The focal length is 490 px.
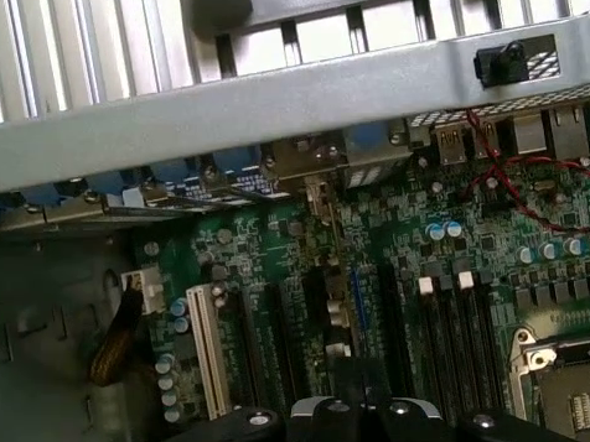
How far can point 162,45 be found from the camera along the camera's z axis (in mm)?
295

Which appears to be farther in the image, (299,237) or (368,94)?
(299,237)

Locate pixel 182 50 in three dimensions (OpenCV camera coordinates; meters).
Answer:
(-0.066, -0.101, 0.294)

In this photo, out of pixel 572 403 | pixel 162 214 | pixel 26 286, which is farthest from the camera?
pixel 572 403

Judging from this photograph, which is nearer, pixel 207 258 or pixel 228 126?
pixel 228 126

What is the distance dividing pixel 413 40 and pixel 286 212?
125 millimetres

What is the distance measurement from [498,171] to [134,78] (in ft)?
0.70

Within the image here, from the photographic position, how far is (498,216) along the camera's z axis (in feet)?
0.84

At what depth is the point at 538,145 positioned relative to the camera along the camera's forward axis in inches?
9.07

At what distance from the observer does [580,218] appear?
25.4 centimetres

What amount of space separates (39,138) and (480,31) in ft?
0.82

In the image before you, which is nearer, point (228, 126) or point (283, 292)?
point (228, 126)

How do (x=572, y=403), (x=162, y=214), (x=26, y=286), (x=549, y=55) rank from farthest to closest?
(x=572, y=403) > (x=162, y=214) > (x=26, y=286) > (x=549, y=55)

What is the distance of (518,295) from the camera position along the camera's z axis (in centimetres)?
25.2

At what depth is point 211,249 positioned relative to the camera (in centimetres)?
27.3

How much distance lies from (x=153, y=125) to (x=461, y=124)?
0.558 feet

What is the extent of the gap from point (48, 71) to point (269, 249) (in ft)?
0.56

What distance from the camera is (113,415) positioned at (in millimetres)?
238

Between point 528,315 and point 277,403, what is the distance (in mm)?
145

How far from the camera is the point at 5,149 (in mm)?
121

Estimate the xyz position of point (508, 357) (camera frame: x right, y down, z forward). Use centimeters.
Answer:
(11.6, 7.4, 25.5)

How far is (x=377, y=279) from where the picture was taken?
10.38 inches

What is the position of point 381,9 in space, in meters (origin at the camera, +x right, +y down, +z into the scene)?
(0.050, -0.123, 0.285)
